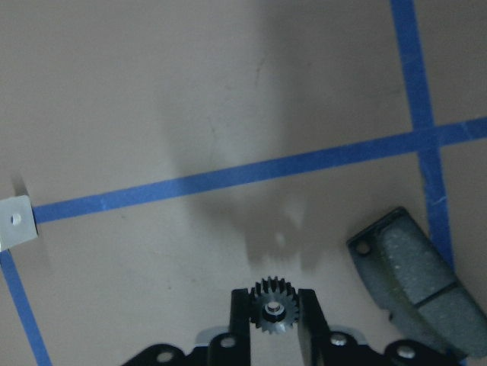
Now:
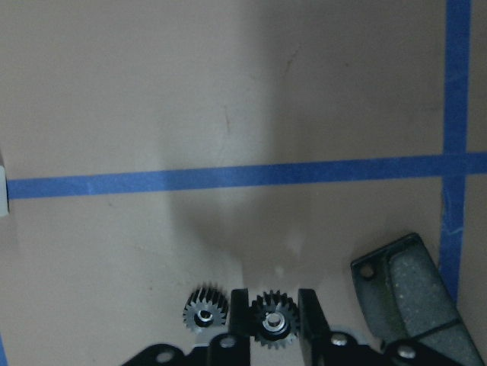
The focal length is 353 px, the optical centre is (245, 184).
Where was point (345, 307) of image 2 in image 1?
[349, 284]
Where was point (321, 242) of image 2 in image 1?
[316, 226]
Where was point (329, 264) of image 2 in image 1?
[327, 246]
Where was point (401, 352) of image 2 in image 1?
on the gripper
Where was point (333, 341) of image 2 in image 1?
on the gripper
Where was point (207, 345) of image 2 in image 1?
on the gripper
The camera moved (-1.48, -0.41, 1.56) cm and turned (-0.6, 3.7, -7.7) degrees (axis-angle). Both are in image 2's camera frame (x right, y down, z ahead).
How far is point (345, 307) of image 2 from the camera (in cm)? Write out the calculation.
Match in image 1: (349, 284)
Lens distortion: small
Without the rotation = (349, 284) rotated by (0.6, -3.7, 7.7) degrees = (311, 290)
Disparity in x = 311 - 345 = -34 px
Pixels from centre = 311 - 245 = 66 px
Depth = (focal length * move right - pixels from centre * move ahead) / disparity = (353 * (-1.48) - 66 * 1.56) / (-34) = (-522.44 - 102.96) / (-34) = -625.4 / (-34) = 18.4 cm
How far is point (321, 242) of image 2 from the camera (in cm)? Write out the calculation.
Match in image 1: (316, 226)
Lens distortion: small
Without the rotation = (316, 226) rotated by (0.6, -3.7, 7.7) degrees = (287, 229)
Disparity in x = 287 - 321 = -34 px
Pixels from centre = 287 - 245 = 42 px
Depth = (focal length * move right - pixels from centre * move ahead) / disparity = (353 * (-1.48) - 42 * 1.56) / (-34) = (-522.44 - 65.52) / (-34) = -587.96 / (-34) = 17.3 cm
